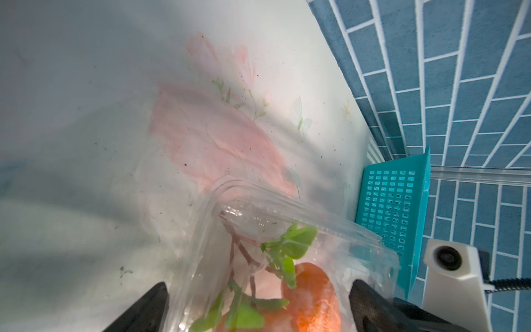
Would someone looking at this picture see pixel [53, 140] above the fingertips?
yep
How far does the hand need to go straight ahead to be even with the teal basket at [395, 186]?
approximately 25.2 cm
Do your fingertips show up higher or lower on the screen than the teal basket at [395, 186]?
lower
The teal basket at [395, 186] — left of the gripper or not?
nope
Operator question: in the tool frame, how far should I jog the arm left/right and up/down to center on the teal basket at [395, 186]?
26.4 cm to the right; 8.8 cm down
